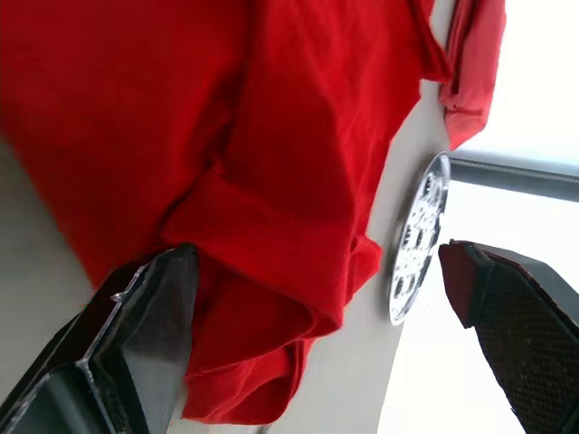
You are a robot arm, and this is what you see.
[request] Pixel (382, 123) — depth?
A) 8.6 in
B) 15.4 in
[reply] A)
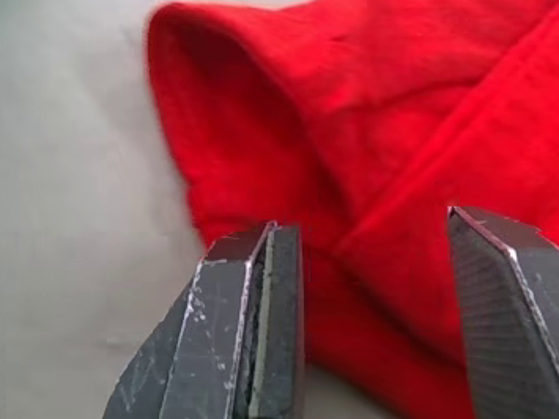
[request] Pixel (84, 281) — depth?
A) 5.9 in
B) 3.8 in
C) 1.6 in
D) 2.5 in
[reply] B)
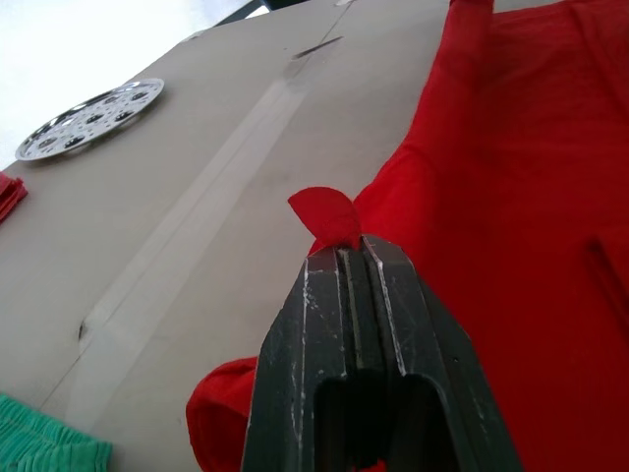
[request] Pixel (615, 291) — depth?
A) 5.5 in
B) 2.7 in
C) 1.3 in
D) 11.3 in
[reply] A)
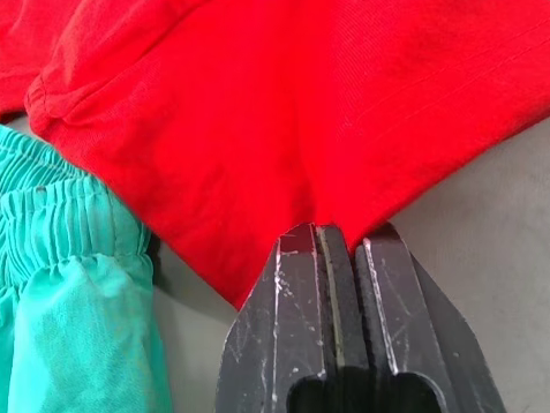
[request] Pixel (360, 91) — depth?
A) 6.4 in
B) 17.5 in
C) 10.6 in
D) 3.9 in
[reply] D)
